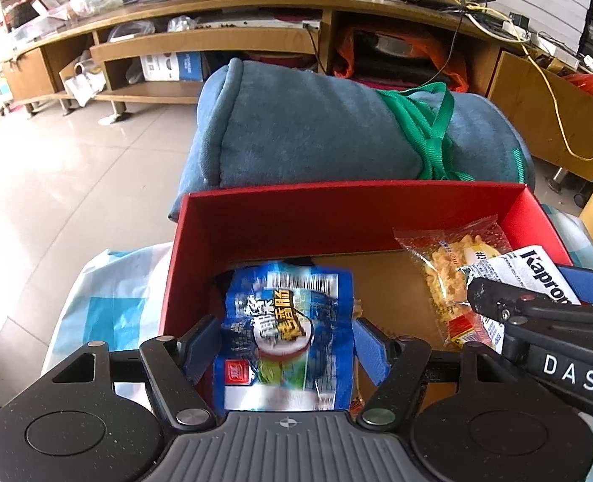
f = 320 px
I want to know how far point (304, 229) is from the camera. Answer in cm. 23.8 centimeters
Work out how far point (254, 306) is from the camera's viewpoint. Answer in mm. 146 millimeters
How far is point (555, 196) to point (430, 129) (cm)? 83.6 centimeters
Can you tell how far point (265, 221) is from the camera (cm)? 22.9 centimeters
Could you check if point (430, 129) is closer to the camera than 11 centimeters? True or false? false
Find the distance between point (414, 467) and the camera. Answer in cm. 4.3 centimeters
